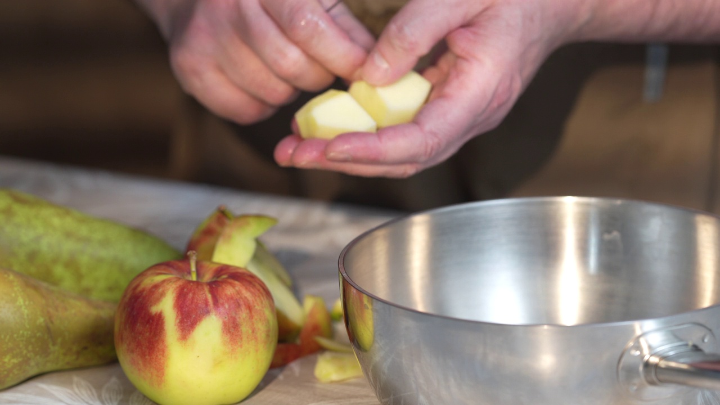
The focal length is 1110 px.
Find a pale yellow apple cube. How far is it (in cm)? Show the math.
Position in the image: (333, 116)
Edge pixels: (295, 117), (369, 115)
Size in pixels = √((369 - 295)² + (117 - 115)²) = 74 px
Real size ≈ 3.8 cm
Depth = focal length · real size / size in pixels = 1110 · 3.8 / 74 = 57.0 cm
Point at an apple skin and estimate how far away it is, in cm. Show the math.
Position in the image: (306, 333)
Edge pixels: (274, 368), (325, 305)
Size in pixels = √((325 - 274)² + (368 - 305)²) = 81 px
Real size ≈ 4.0 cm
Depth = focal length · real size / size in pixels = 1110 · 4.0 / 81 = 54.8 cm
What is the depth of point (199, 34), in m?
0.633
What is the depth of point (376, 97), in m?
0.572
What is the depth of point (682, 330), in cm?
40.4
